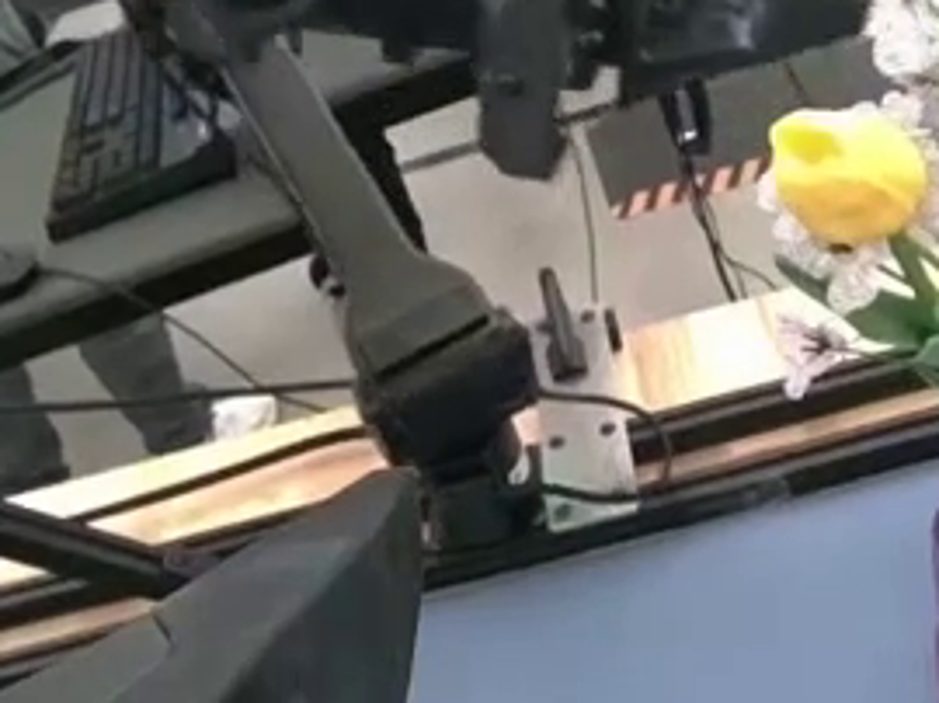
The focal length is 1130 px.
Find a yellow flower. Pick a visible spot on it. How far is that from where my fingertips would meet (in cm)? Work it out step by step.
Where the fingertips would meet: pixel (709, 521), depth ≈ 10.9 cm
Yellow flower: pixel (846, 154), depth ≈ 27.5 cm
Forward = object depth - fingertip depth = 27.5 - 10.9 = 16.6 cm
Right of the fingertips ≈ 5.0 cm
Down from the fingertips ≈ -6.1 cm
Straight-line distance = √(forward² + right² + down²) = √(16.6² + 5.0² + (-6.1)²) = 18.4 cm
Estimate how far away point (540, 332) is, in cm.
73.0
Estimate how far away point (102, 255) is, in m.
0.888
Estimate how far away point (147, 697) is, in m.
0.063
